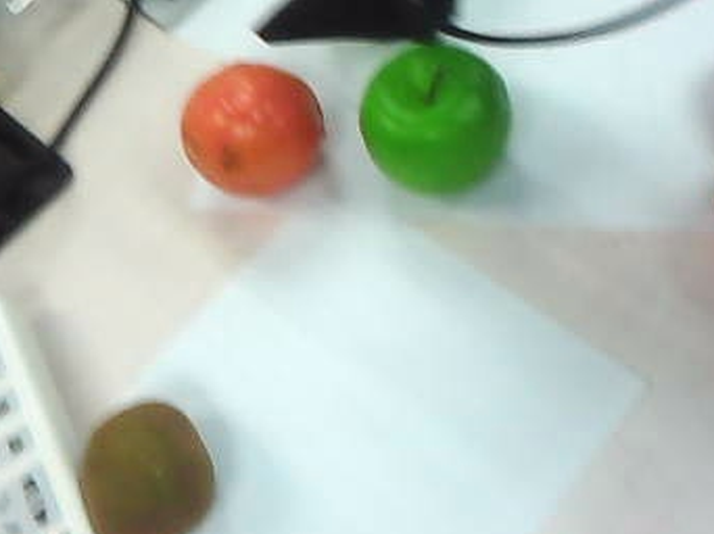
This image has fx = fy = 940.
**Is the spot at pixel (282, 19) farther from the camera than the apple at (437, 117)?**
No.

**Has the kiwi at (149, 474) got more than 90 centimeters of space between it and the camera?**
No.

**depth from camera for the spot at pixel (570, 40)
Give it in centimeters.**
It's roughly 55.7 centimeters from the lens.

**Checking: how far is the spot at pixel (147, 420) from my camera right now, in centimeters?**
Somewhere near 45.7 centimeters.

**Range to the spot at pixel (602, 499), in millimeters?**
The camera is 446 millimeters from the spot at pixel (602, 499).

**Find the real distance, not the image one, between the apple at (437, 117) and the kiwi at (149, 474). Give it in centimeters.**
Approximately 21.9 centimeters.

